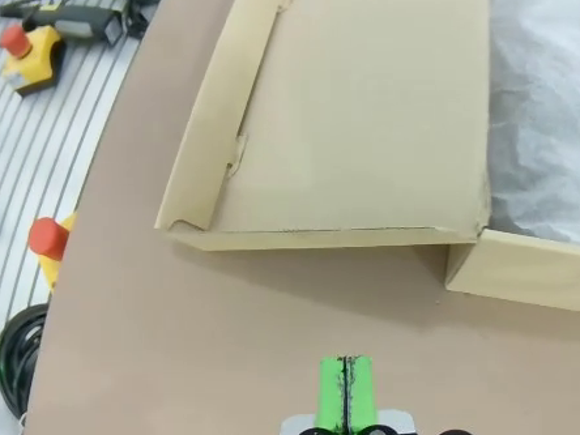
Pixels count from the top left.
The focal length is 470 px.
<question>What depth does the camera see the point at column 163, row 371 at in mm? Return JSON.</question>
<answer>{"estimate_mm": 328}</answer>
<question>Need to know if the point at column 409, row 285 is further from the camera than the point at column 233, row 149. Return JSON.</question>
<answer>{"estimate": false}</answer>
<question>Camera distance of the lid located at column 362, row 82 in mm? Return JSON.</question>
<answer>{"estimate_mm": 297}</answer>
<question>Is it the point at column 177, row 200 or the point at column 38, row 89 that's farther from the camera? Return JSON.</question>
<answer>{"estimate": "point at column 38, row 89"}</answer>
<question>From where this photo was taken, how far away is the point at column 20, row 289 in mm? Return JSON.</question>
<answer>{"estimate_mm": 512}</answer>
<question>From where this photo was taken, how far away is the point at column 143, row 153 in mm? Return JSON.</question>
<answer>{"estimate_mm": 401}</answer>
